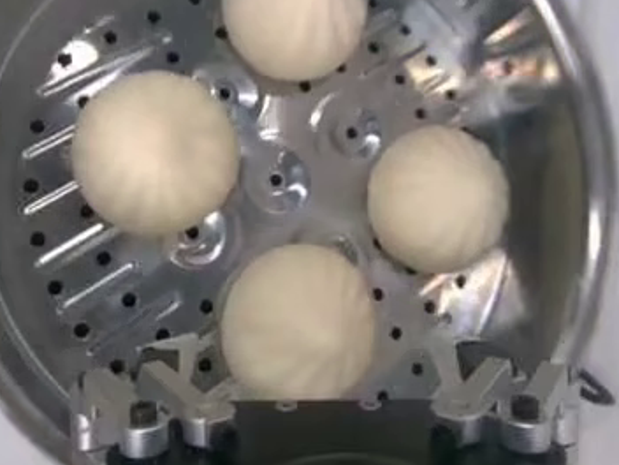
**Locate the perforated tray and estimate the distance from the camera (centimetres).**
(282, 184), 29.0 centimetres

